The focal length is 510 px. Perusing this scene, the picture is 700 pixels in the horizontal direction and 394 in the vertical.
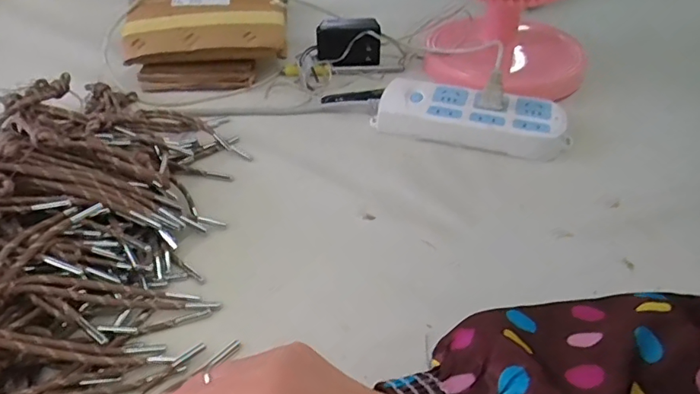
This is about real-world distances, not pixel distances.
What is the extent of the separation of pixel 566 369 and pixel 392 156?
29.4cm

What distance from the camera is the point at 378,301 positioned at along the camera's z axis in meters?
0.368

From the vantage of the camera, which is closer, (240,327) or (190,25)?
(240,327)

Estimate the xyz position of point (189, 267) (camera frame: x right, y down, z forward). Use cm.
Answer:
(-12.5, 5.5, 39.5)

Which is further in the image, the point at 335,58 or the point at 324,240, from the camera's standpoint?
the point at 335,58

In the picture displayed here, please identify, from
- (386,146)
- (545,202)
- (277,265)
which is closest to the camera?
(277,265)

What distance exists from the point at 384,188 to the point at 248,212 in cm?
12.3

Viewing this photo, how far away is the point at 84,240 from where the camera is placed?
14.64 inches

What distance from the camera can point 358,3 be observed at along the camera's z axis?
1035mm

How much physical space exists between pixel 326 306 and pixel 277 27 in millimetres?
373

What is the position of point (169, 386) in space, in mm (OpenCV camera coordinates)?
(-114, 120, 320)

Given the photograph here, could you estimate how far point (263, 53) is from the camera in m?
0.590

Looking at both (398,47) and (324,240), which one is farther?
(398,47)

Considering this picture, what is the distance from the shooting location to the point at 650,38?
0.700 metres

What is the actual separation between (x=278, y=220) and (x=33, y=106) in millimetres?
245

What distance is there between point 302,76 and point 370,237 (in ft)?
0.870

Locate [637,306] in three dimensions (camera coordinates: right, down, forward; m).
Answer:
(0.158, 0.060, 0.279)

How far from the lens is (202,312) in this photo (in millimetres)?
363

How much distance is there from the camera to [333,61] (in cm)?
61.9

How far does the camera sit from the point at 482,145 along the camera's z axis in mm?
492

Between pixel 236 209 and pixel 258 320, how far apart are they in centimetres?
11.8

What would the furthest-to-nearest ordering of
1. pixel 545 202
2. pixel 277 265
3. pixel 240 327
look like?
pixel 545 202, pixel 277 265, pixel 240 327

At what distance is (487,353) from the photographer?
236 millimetres
